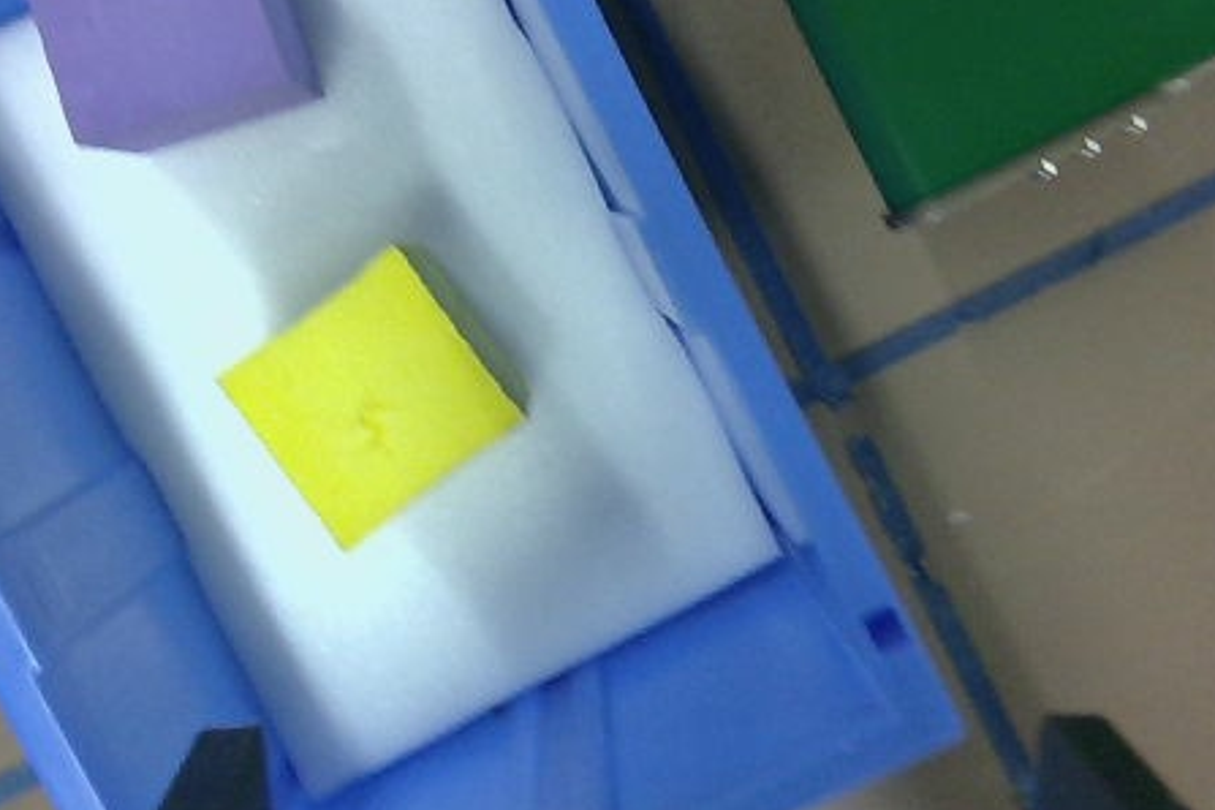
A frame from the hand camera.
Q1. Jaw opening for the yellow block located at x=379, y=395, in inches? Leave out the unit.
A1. 2.5

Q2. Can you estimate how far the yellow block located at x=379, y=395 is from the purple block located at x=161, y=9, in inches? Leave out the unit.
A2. 4.8

